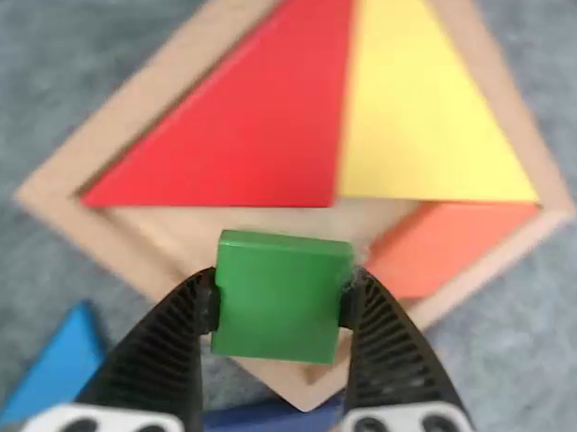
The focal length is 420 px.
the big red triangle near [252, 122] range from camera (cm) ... 11
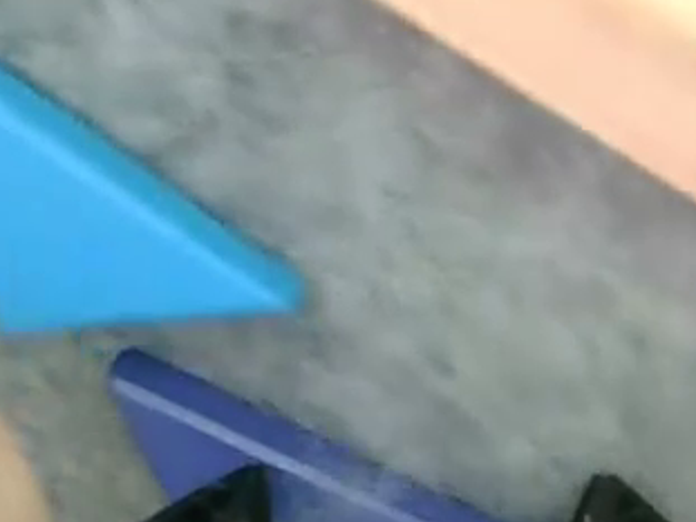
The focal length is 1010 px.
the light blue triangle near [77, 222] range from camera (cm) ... 11
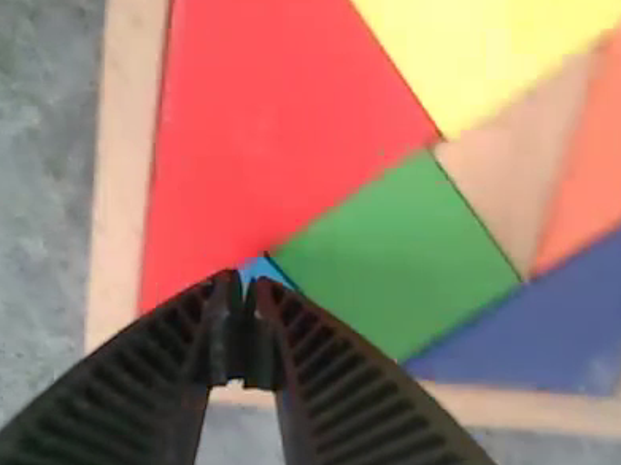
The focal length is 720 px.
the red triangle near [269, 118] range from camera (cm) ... 13
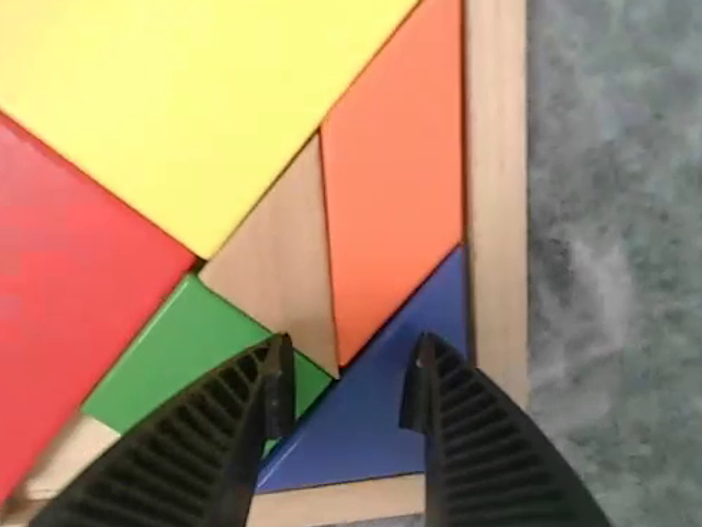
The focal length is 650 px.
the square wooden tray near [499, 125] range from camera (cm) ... 12
